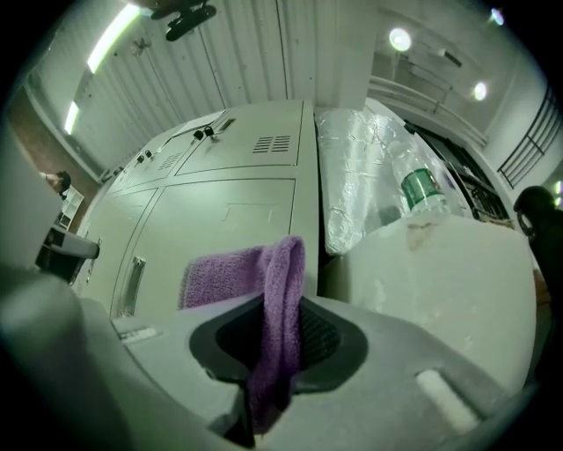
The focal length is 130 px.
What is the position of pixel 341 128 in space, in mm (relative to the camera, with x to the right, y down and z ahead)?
(203, -333, 374)

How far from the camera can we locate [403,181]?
0.593ft

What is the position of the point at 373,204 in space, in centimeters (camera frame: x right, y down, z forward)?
(17.0, -3.9, 22.0)

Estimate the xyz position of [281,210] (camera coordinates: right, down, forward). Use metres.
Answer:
(-0.002, -0.019, 0.160)

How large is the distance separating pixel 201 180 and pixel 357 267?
0.875 feet

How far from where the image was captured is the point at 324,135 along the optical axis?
1.163 ft

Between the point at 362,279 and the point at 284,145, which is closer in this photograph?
the point at 362,279

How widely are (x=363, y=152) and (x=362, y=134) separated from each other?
0.126 m

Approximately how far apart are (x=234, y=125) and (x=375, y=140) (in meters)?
0.433

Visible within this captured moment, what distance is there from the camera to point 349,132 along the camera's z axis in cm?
35.6

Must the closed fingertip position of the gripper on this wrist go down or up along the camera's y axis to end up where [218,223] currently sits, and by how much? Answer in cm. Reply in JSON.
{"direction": "up", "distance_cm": 5.6}

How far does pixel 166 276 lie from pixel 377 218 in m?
0.335

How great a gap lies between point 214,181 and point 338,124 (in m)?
0.465

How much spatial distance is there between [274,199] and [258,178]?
0.166 feet

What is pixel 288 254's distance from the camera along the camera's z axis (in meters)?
0.098

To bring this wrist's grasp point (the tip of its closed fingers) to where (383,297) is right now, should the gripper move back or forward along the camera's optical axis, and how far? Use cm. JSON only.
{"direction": "back", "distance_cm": 3.2}

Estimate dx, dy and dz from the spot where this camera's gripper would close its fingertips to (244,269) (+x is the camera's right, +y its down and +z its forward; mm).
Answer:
(-29, -11, 14)

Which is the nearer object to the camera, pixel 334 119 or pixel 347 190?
pixel 347 190

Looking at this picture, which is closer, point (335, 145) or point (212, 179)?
point (212, 179)

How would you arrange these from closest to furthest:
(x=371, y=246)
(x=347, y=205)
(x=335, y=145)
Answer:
(x=371, y=246) < (x=347, y=205) < (x=335, y=145)

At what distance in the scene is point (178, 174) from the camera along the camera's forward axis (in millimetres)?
235

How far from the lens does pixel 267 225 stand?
0.497ft

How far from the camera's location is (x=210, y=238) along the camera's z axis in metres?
0.152

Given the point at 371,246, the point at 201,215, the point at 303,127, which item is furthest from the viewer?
the point at 303,127

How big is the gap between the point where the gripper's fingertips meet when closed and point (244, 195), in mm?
126

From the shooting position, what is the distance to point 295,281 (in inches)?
3.63

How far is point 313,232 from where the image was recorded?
0.463 ft
